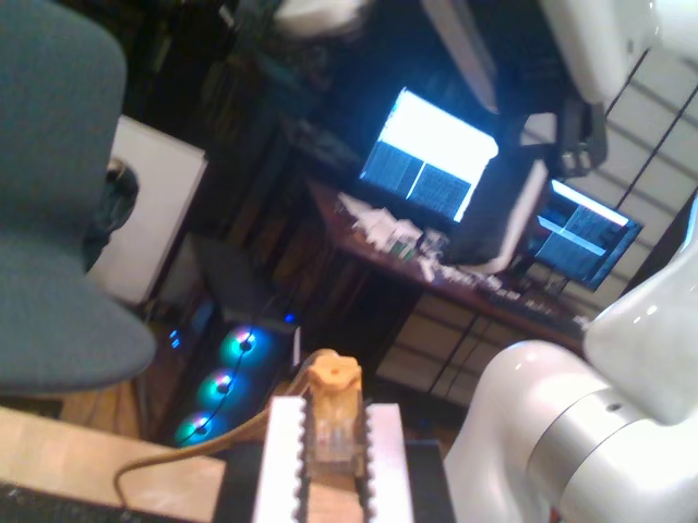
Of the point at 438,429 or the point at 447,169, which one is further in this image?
the point at 438,429

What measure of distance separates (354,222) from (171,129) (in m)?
0.792

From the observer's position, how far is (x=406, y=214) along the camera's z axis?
81.30 inches

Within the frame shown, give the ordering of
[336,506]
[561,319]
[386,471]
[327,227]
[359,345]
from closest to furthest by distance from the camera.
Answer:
[386,471] → [336,506] → [327,227] → [561,319] → [359,345]

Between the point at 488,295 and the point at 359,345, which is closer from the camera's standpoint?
the point at 488,295

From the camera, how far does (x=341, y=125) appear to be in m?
2.389

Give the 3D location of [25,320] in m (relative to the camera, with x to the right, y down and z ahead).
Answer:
(-0.632, 0.106, 1.306)

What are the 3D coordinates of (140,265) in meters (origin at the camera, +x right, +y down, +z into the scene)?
(-0.713, -0.004, 2.266)

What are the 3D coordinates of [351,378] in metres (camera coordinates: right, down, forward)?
(0.000, 0.023, 0.135)

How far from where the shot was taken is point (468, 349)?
9.951 ft

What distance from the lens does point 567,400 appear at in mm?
503

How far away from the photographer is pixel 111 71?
4.886ft

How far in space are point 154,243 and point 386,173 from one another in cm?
82.6

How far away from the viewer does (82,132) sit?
4.871 ft

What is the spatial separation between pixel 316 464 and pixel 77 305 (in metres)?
1.433

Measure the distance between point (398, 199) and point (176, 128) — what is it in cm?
82.2

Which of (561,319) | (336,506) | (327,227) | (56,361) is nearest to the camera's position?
(336,506)

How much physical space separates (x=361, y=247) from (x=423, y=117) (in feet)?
1.496

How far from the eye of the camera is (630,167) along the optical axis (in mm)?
2756

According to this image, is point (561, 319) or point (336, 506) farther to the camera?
point (561, 319)

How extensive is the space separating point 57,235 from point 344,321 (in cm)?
131.4

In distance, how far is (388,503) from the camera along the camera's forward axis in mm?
104

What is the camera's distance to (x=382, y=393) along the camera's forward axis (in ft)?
9.854
